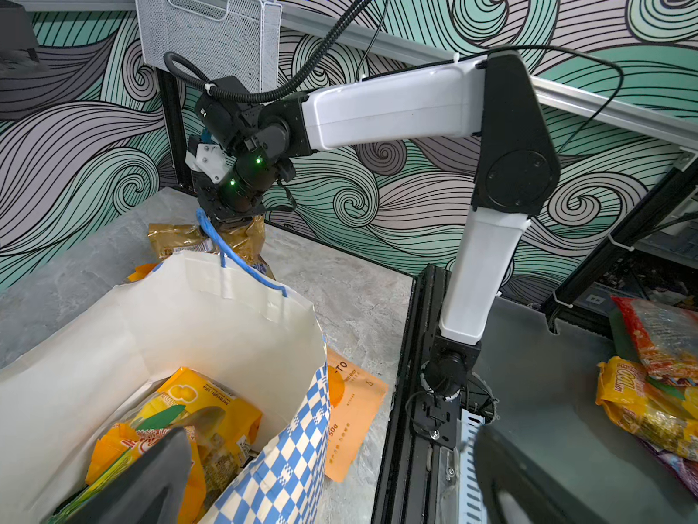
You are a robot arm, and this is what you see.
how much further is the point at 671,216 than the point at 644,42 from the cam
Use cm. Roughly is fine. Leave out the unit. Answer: 10
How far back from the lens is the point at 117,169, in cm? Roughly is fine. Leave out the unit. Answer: 65
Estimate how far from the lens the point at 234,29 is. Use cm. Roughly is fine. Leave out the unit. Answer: 51
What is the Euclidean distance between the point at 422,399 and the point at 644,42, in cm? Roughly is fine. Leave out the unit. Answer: 59
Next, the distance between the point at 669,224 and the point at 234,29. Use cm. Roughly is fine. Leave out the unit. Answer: 82
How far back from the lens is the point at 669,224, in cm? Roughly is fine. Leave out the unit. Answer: 55
